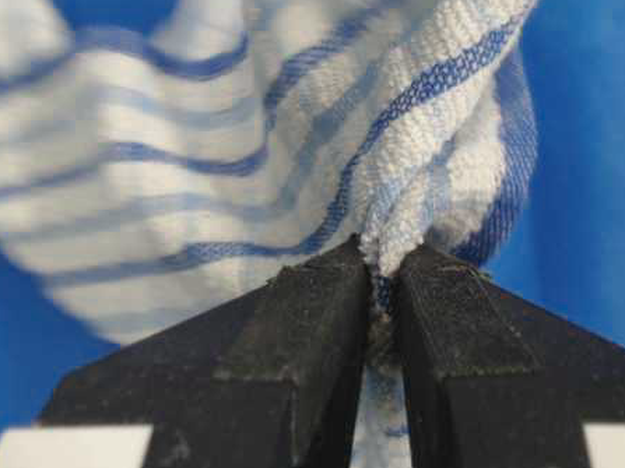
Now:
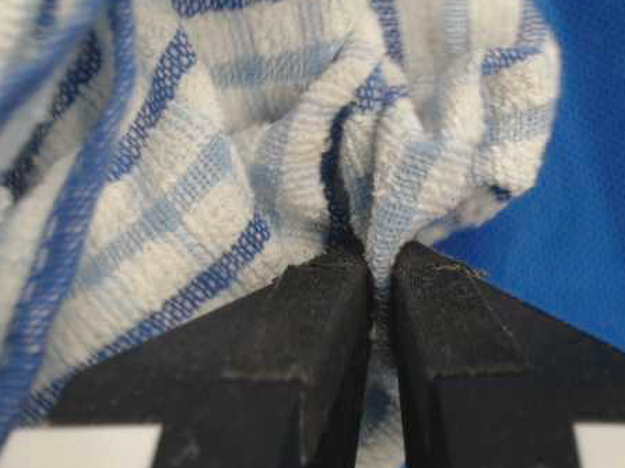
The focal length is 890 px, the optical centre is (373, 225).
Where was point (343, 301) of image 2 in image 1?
on the gripper
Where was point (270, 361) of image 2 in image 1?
on the gripper
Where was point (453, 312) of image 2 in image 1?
on the gripper
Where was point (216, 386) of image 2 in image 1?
on the gripper
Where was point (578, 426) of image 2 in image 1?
on the gripper
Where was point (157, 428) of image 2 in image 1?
on the gripper
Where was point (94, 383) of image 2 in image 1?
on the gripper
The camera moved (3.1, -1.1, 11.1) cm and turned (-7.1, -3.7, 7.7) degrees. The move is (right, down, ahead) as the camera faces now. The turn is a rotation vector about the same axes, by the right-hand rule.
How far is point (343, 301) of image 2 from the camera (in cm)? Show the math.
Same point in image 1: it moves with the camera, so can't triangulate
Estimated depth ≈ 11.6 cm
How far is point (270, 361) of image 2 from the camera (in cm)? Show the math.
Same point in image 1: it moves with the camera, so can't triangulate
Estimated depth ≈ 9.7 cm
